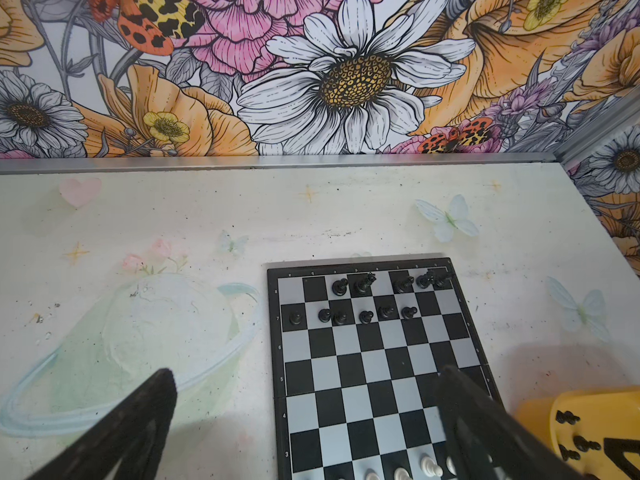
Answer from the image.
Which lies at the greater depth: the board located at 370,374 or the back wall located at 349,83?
back wall
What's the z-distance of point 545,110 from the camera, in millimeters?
532
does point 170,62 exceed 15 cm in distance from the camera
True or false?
true
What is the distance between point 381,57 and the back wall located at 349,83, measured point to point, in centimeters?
5.3
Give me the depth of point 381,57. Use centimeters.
36.9
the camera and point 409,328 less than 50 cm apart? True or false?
true
